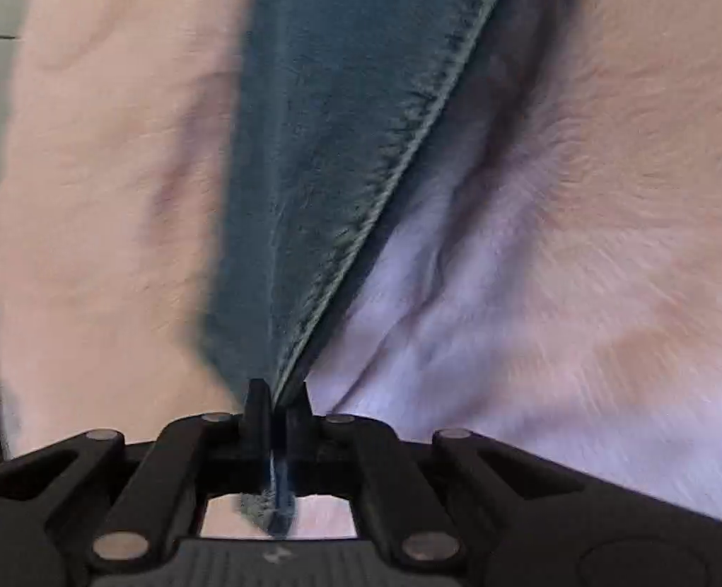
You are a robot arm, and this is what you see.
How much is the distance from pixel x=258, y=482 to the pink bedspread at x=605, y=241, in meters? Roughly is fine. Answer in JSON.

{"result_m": 0.11}

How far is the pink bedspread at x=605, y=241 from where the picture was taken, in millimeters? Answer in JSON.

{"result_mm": 136}

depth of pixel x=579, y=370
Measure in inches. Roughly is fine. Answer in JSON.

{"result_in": 5}

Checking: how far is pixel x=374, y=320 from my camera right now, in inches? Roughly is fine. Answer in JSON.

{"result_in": 7}

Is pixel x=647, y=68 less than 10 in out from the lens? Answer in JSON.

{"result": true}

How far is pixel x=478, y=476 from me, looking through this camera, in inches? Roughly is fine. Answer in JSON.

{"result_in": 3}

